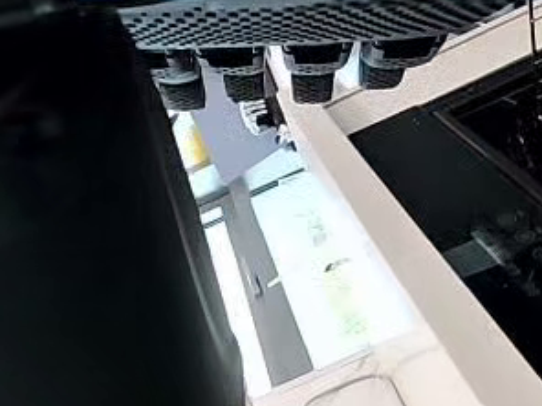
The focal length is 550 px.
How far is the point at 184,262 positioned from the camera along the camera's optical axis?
0.193 ft

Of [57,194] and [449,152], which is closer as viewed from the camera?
[57,194]

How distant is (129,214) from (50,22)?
19 millimetres

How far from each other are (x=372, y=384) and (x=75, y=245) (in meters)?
1.016

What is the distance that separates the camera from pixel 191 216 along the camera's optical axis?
0.219 ft

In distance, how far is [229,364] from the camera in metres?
0.069

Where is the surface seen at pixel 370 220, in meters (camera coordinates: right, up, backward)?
(0.088, -0.015, -0.487)

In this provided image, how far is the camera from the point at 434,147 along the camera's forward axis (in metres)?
0.635

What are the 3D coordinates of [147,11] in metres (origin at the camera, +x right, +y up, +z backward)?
(-0.019, 0.029, -0.082)

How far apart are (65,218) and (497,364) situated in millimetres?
351

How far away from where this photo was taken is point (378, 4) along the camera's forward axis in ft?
0.256

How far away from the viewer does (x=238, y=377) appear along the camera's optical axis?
0.075 metres

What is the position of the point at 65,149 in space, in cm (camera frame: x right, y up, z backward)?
(-1.8, 0.5, -4.8)

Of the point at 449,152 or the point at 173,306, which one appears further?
the point at 449,152

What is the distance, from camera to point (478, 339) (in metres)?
0.363

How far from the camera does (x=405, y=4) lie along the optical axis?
0.077 m

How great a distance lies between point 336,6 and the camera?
0.257 feet

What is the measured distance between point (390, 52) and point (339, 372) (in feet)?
3.230

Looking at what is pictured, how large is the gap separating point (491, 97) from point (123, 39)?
2.206ft

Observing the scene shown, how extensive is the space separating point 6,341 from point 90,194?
0.016 meters
